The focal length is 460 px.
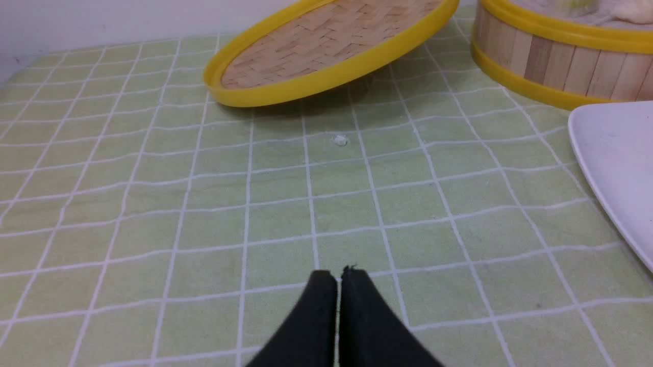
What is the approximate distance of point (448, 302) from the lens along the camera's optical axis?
269mm

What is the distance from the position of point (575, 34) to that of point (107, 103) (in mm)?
442

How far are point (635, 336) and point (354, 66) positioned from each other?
9.74 inches

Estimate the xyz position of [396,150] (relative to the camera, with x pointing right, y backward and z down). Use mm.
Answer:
(56, -379, -32)

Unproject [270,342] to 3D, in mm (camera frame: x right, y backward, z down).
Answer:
(-10, -81, 27)

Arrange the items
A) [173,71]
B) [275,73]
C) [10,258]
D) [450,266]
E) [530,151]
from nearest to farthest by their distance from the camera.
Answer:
[450,266] < [10,258] < [530,151] < [275,73] < [173,71]

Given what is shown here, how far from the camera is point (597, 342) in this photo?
0.798ft

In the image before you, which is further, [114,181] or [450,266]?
[114,181]

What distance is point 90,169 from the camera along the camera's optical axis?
39.7 cm

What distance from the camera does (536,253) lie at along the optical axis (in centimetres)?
28.9

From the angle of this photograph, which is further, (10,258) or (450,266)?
(10,258)

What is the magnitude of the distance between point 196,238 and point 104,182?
11.4 cm

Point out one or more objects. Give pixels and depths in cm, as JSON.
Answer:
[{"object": "plate", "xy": [617, 158], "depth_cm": 33.7}]

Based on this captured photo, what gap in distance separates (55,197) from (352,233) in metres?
0.24

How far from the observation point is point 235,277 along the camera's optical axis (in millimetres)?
296

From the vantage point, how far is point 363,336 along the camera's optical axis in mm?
83

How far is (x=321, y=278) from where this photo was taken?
109 millimetres

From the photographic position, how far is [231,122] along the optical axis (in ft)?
1.43
